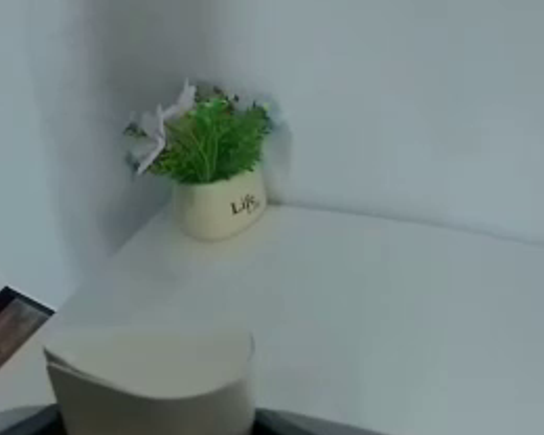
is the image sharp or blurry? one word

Blurry

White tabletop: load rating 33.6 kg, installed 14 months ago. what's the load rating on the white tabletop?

33.6 kg

Would you say the spot at x=199, y=57 sits under 23 centimetres away from the camera?

no

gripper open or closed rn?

can't tell from this view

Is the spot at x=394, y=226 at a shallower depth than the plant at pixel x=212, y=155?

no

Is it more than 40 centimetres from the camera to the spot at x=373, y=354?

no

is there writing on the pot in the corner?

Yes, the pot has dark lettering on it.

